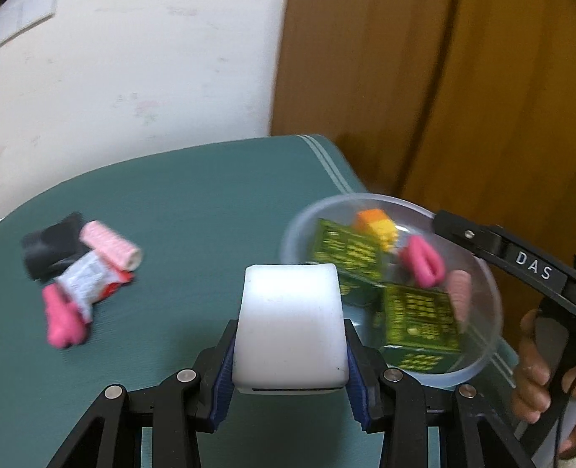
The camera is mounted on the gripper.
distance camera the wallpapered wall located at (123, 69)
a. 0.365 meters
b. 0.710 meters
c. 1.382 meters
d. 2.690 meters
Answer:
a
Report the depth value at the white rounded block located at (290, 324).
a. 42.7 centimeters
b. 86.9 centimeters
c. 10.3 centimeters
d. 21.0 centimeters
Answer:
c
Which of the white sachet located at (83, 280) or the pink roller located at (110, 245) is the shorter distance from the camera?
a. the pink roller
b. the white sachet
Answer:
b
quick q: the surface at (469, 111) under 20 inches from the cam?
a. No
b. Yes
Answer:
b
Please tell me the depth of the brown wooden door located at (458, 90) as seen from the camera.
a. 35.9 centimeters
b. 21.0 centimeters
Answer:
b
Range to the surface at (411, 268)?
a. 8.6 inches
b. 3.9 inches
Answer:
a
